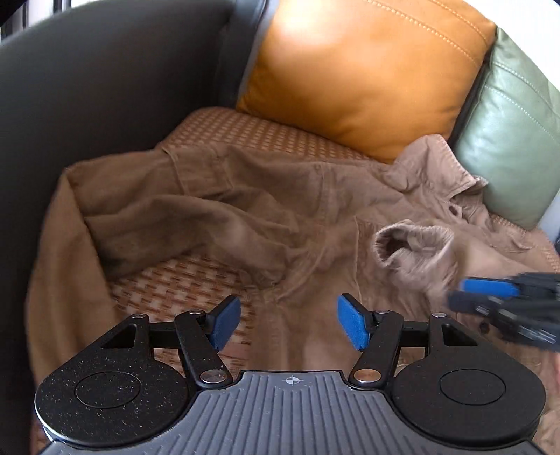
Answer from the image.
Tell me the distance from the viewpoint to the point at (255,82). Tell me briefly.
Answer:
Close to 423 millimetres.
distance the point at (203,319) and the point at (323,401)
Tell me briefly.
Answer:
My estimate is 60 millimetres.
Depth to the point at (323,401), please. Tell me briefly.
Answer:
The depth is 51 millimetres.
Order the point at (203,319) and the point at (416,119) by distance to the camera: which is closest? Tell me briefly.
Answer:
I'd say the point at (203,319).
